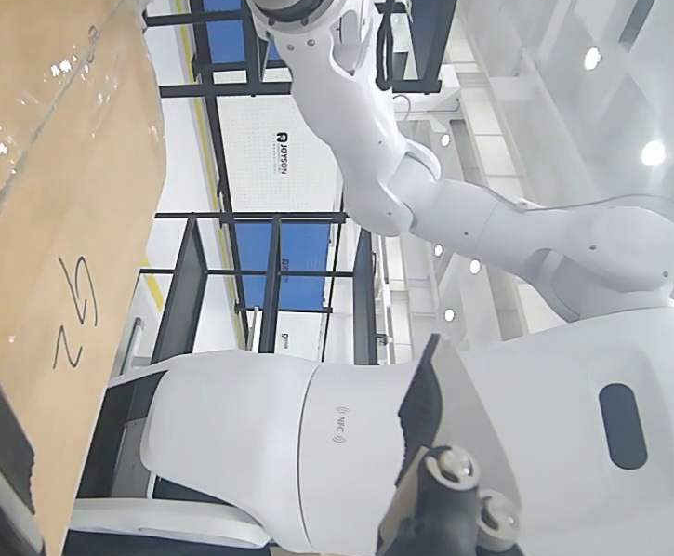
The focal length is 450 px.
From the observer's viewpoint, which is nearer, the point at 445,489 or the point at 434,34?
the point at 445,489

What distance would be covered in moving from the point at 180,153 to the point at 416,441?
309.8 cm

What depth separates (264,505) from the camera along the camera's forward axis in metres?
0.436

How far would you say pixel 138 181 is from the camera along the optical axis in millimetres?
225

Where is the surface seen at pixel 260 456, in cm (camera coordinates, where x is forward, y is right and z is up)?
(44.6, -7.4, -18.4)

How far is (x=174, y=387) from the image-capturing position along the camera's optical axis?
1.724ft

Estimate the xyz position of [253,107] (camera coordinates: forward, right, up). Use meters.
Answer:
(3.141, -0.568, 1.181)

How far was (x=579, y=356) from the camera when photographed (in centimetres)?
44.6

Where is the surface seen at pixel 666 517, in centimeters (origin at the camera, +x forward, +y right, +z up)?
(34.4, 22.7, -16.5)

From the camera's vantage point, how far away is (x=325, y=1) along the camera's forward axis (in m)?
0.329

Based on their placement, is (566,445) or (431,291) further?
(431,291)

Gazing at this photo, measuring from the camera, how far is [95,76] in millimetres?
174

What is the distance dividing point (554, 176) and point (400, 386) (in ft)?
17.590

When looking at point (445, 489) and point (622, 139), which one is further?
point (622, 139)

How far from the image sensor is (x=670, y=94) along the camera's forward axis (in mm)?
4573

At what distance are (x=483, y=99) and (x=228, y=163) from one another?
345.7 cm

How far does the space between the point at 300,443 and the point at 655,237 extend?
42.9 centimetres

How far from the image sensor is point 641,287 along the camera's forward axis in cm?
54.3

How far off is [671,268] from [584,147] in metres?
5.334

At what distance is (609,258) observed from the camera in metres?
0.556

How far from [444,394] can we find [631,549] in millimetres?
348

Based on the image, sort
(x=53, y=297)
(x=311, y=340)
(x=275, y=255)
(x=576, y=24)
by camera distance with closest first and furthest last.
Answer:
(x=53, y=297), (x=275, y=255), (x=311, y=340), (x=576, y=24)

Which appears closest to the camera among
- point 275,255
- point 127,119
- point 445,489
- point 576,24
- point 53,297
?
point 445,489
